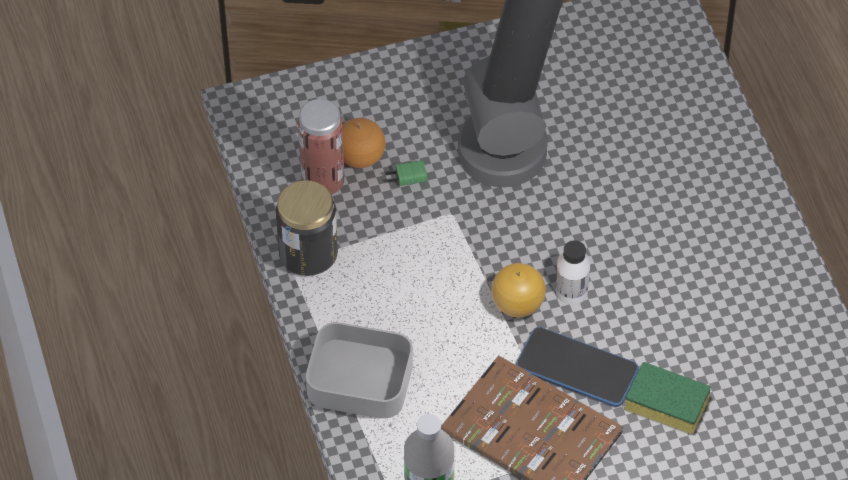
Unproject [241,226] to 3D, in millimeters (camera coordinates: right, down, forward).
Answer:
(-317, -23, 4944)

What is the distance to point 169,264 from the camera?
16.068 ft

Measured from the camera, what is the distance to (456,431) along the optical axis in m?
3.716

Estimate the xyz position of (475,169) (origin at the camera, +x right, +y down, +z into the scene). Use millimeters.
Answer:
(71, -98, 3947)

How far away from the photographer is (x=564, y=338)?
3.805 meters

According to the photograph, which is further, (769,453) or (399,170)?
(399,170)

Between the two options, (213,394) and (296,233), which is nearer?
(296,233)

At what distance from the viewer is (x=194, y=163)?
16.484 feet

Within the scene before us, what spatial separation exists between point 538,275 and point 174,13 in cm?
161.5

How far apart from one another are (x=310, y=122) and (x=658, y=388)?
59.0 cm

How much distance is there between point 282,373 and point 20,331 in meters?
1.511

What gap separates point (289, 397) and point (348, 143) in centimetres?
90.3

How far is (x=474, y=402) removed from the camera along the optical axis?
3.742 metres

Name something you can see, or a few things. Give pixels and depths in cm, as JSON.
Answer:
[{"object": "bottle", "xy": [573, 273], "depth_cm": 379.0}, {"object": "plug", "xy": [409, 173], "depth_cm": 395.4}]

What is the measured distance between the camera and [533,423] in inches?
146.58

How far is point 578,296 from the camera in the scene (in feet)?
12.577

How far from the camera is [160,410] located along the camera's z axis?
4.725m

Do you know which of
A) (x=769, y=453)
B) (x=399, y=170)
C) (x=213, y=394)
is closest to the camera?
(x=769, y=453)
